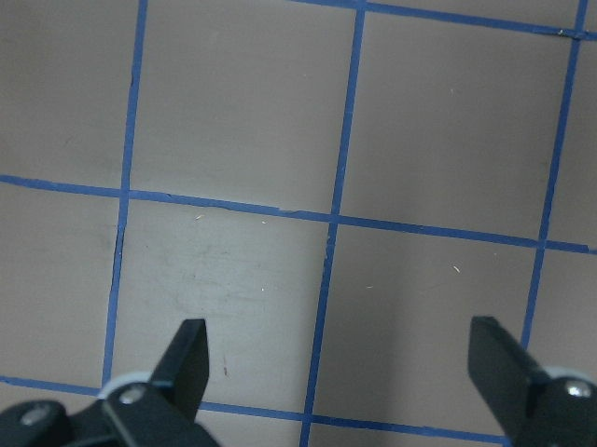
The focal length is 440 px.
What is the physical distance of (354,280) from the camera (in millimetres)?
502

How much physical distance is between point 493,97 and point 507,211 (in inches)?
5.12

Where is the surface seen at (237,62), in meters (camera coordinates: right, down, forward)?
(-0.076, -0.177, 0.484)

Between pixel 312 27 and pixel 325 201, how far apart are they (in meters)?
0.193

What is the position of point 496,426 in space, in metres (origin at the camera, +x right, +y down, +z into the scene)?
(0.226, 0.243, 0.515)

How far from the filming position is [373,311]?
1.655 ft

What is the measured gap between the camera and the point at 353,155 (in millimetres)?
491

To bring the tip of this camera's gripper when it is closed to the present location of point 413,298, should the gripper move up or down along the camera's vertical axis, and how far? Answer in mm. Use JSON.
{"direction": "down", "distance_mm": 50}

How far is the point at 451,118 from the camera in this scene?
19.24 inches

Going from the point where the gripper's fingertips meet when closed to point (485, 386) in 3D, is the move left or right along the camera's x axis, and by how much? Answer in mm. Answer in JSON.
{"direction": "right", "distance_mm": 42}

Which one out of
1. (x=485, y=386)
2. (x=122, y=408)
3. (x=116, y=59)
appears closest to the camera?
(x=122, y=408)

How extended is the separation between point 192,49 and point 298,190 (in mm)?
195

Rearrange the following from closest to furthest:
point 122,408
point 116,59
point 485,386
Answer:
point 122,408, point 485,386, point 116,59

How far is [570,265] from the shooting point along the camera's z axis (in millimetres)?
501

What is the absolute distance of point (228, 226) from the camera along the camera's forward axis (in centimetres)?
49.7

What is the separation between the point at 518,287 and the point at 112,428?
50.3 centimetres

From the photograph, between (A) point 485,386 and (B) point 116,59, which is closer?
(A) point 485,386

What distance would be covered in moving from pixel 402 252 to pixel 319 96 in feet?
0.657

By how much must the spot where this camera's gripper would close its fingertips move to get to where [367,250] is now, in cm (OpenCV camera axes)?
(5.8, -0.7, 34.0)

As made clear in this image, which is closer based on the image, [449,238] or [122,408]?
[122,408]

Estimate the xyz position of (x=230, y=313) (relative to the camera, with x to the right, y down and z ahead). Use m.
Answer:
(-0.087, 0.106, 0.504)

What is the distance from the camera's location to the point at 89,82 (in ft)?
1.591

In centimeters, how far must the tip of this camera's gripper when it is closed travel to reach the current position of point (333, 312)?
35.2

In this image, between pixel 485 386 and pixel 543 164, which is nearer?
pixel 485 386

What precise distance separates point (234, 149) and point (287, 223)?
4.06 inches

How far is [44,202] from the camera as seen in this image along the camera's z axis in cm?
49.4

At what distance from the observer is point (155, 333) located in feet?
1.659
